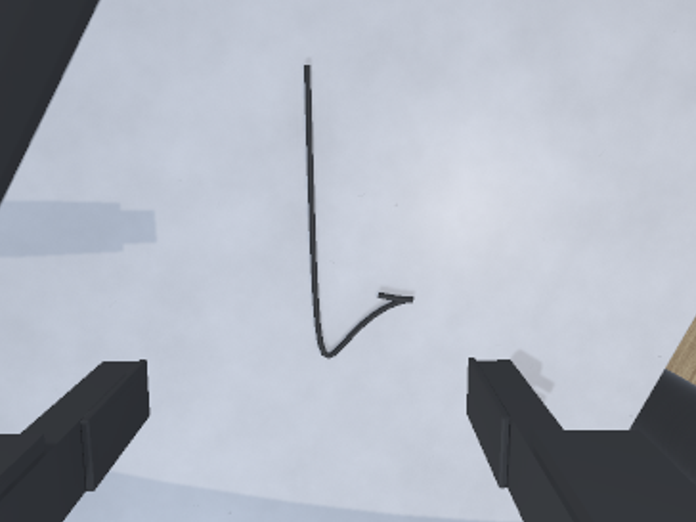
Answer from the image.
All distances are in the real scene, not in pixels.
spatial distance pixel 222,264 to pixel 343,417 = 6.2 in.
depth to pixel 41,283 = 17.2 in.
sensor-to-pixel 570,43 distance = 16.8 in.
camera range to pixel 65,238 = 17.0 in.
